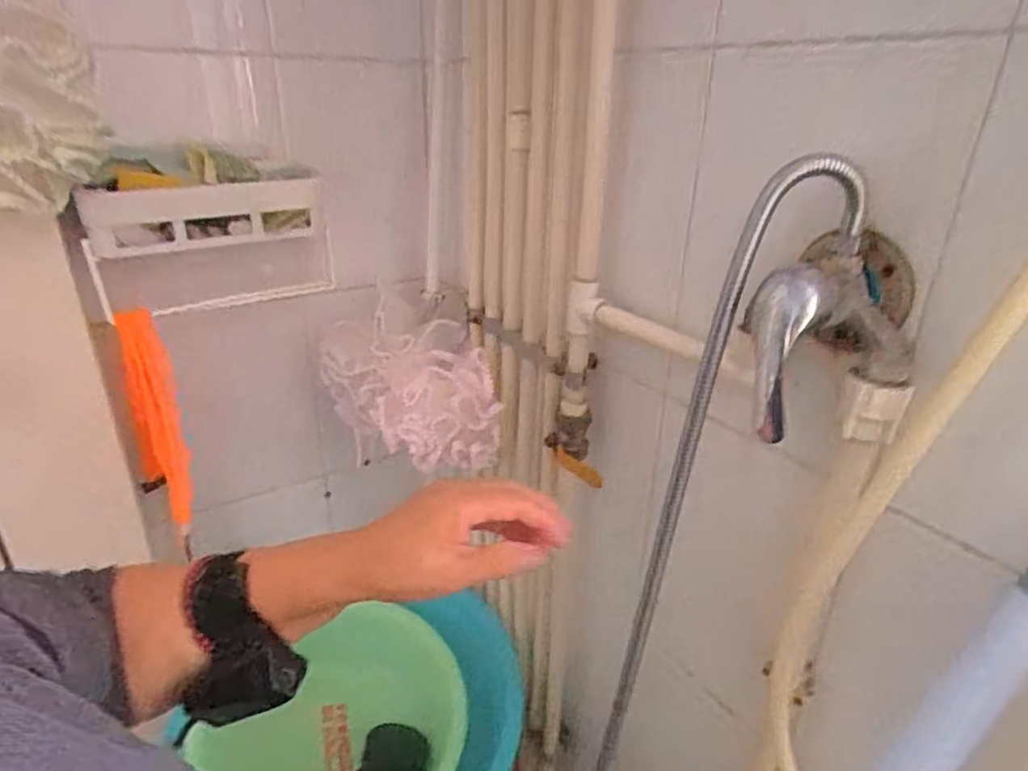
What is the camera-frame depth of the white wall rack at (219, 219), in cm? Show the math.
Edge pixels: (80, 240), (329, 238)
Actual size parallel to the image plane ≈ 29.1 cm
Apparent size = √((329 - 80)² + (240 - 238)²) = 249 px
Focal length ≈ 630 px
Depth = focal length × actual size / apparent size = 630 × 29.1 / 249 = 73.6 cm
